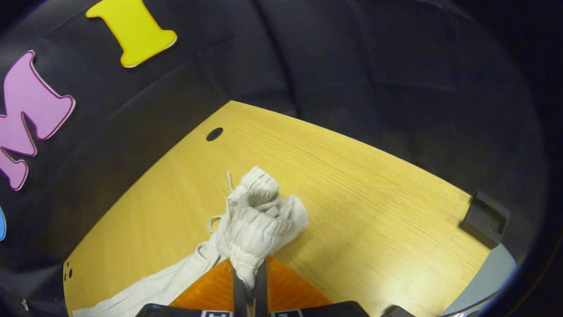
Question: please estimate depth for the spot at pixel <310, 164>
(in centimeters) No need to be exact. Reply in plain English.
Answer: 32 cm from the camera.

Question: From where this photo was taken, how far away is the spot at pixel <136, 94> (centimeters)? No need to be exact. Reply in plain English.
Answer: Approximately 39 cm.

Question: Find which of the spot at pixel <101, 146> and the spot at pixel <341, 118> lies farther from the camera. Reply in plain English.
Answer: That would be the spot at pixel <341, 118>.

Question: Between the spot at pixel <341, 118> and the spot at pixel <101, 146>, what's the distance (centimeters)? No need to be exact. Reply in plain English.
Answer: I get 75 cm.

